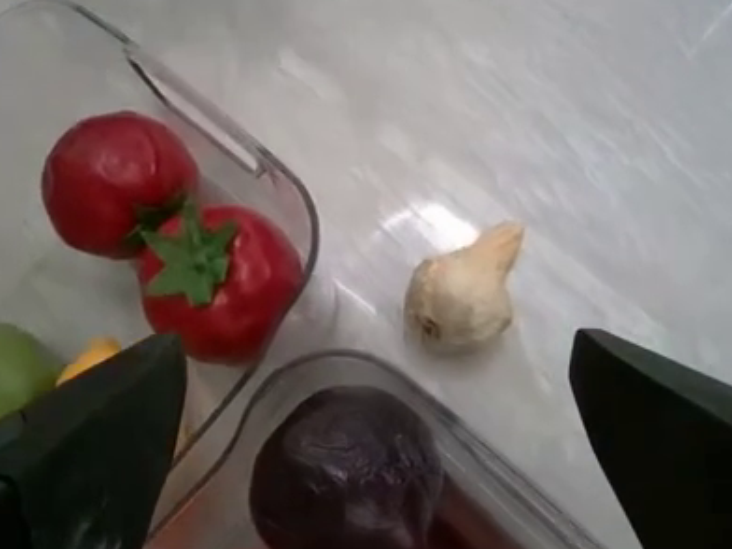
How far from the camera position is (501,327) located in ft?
0.846

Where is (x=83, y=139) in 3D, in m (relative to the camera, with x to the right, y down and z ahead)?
(-0.119, -0.057, 0.245)

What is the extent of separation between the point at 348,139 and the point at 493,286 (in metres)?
0.112

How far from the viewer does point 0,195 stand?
32.8 centimetres

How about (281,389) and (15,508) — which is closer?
(15,508)

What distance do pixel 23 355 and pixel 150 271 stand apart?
0.081 metres

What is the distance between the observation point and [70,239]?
0.254m

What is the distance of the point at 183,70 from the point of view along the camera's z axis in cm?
33.2

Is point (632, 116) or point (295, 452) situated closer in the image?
point (295, 452)

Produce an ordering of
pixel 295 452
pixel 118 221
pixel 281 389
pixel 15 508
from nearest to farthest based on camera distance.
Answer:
pixel 15 508
pixel 295 452
pixel 118 221
pixel 281 389

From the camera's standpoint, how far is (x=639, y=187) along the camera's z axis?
0.929 ft

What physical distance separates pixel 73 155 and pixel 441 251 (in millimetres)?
168

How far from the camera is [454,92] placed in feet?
1.007

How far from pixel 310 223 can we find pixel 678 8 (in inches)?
8.17

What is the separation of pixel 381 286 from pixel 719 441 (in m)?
0.215

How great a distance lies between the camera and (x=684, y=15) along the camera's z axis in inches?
11.85

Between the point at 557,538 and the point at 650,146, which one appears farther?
the point at 650,146

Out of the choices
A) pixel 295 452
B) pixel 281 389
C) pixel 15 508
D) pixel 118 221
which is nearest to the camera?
pixel 15 508

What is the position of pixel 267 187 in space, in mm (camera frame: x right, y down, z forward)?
(-51, -45, 307)

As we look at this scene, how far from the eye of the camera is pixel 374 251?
0.957 ft

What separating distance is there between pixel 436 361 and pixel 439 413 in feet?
0.074

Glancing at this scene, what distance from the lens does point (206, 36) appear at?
33.6cm

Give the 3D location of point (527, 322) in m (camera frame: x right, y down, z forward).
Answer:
(0.071, 0.021, 0.275)
